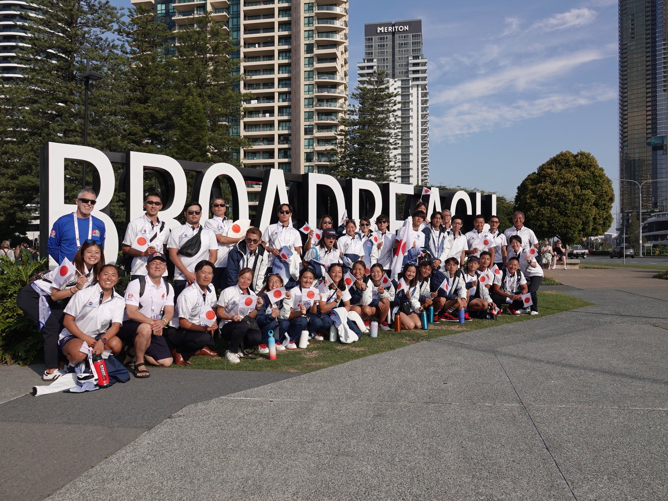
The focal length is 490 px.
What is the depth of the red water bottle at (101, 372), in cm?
480.9
